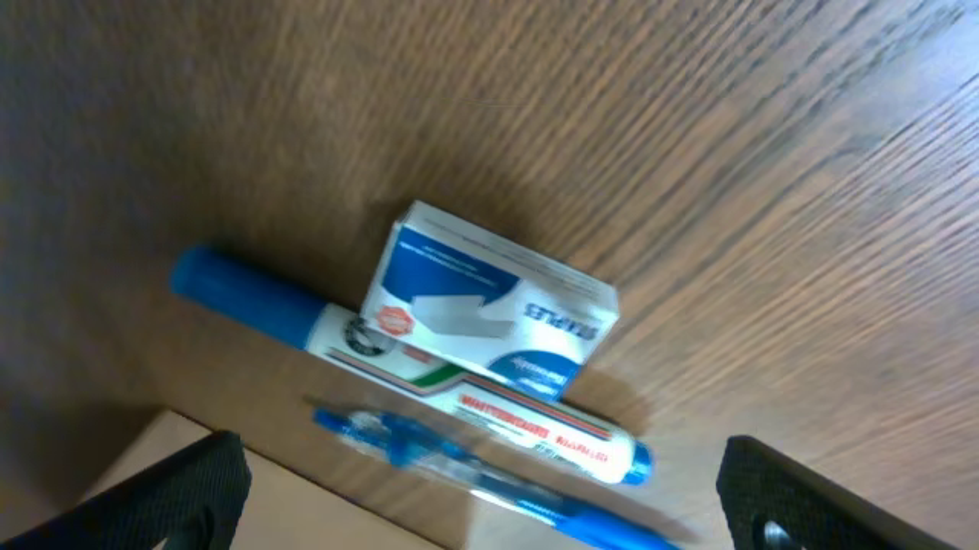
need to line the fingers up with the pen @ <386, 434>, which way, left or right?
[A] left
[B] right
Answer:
A
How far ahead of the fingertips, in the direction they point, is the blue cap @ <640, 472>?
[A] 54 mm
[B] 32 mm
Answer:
B
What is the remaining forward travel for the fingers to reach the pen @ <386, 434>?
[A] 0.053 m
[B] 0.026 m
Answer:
A
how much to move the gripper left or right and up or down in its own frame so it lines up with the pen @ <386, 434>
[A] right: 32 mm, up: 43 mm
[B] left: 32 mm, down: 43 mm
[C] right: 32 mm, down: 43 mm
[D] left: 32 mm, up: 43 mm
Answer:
B
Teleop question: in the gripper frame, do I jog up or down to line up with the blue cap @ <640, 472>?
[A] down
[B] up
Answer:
A
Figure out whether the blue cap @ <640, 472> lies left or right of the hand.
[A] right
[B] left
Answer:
A
